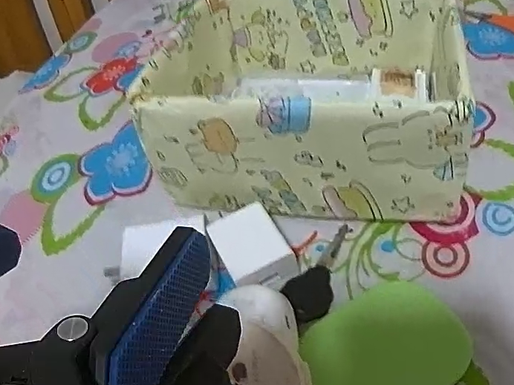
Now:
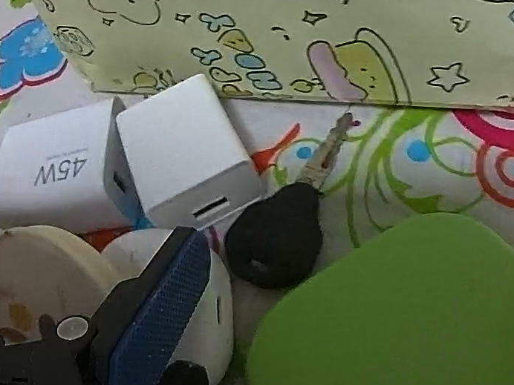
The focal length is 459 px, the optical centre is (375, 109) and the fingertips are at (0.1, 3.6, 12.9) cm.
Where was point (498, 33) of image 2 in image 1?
[428, 181]
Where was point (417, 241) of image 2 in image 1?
[388, 298]
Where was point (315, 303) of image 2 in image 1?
[330, 330]
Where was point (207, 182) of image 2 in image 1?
[269, 265]
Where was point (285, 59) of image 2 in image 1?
[309, 195]
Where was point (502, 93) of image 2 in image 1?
[435, 212]
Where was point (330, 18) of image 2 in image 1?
[336, 176]
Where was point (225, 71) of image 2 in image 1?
[272, 200]
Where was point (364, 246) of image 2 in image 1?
[356, 299]
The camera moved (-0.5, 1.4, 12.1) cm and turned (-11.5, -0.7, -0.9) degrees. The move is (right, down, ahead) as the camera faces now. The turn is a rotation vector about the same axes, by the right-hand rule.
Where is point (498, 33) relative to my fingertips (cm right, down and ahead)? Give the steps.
In image 1: (428, 181)
Lens distortion: small
Corrected for the turn = (428, 181) rotated by (11.5, 0.7, 0.9) degrees = (433, 89)
Parallax in x = 433 - 498 = -65 px
Pixels from centre = 433 - 375 = 58 px
Depth = (focal length * move right - pixels from centre * move ahead) / parallax = (459 * (-0.5) - 58 * 12.1) / (-65) = (-229.5 - 701.8) / (-65) = -931.3 / (-65) = 14.3 cm
Right of the camera: about 4.0 cm
Down from the camera: about -2.5 cm
From the fingertips = (right, down, depth) - fingertips = (4.0, -2.5, 14.3) - (0.1, 3.6, 12.9) = (3.9, -6.1, 1.4) cm
Would the fingertips close on that exact spot? no
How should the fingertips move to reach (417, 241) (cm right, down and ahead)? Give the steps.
In image 1: (388, 298)
Lens distortion: too large to triangulate
Depth: about 13.5 cm
Right of the camera = (x - centre x) * depth / focal length = (417 - 375) * 13.5 / 459 = 1.2 cm
Down from the camera = (y - centre y) * depth / focal length = (241 - 109) * 13.5 / 459 = 3.9 cm
From the fingertips = (right, down, depth) - fingertips = (1.2, 3.9, 13.5) - (0.1, 3.6, 12.9) = (1.1, 0.3, 0.6) cm
Would the fingertips close on that exact spot? yes
